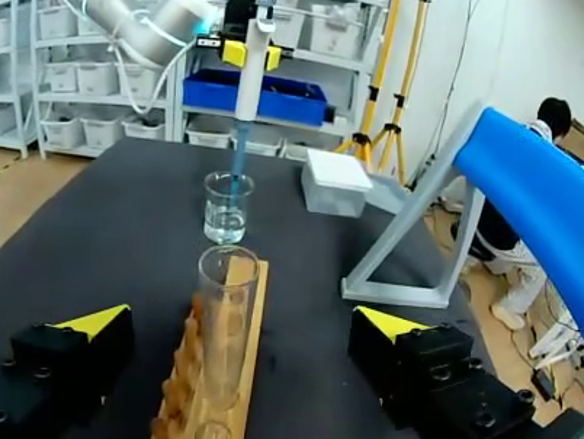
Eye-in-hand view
- Assess if the surface at column 21, row 249 is at a larger distance from the camera than the tube at column 225, row 321. Reply YES or NO.
- YES.
- Assess if the surface at column 462, row 70 is at a larger distance from the camera than the surface at column 469, row 253. Reply YES or NO.
- YES.
- Assess if the surface at column 366, row 180 is at a larger distance from the camera than the surface at column 70, row 146. Reply YES or NO.
- NO.
- Assess if the surface at column 467, row 242 is at a larger distance from the camera than the surface at column 488, row 170. Reply YES or NO.
- YES.
- Please estimate how far the tube at column 225, row 321 lies from the surface at column 469, row 253.
- 158.7 cm.
- Can you measure the surface at column 462, row 70 to the surface at column 366, row 180?
- 230.5 cm.
